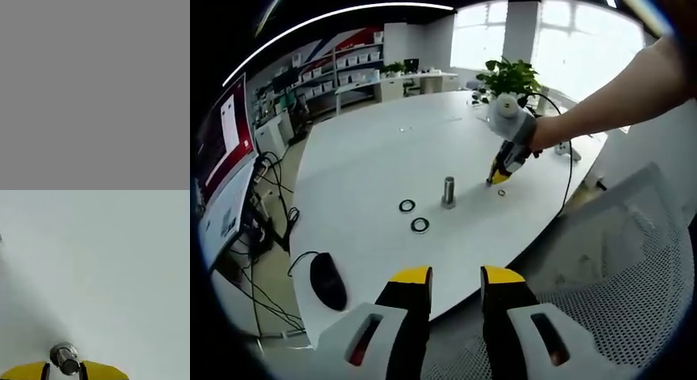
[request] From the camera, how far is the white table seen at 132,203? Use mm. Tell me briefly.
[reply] Somewhere near 192 mm.
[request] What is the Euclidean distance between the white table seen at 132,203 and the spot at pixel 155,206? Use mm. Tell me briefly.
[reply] Around 31 mm, point to point.
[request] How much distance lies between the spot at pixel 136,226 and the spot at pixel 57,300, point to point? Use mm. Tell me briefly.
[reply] Around 110 mm, point to point.
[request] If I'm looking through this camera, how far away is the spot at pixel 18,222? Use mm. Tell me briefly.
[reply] Maybe 156 mm.
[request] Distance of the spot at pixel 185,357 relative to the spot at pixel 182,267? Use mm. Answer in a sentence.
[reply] I'd say 91 mm.
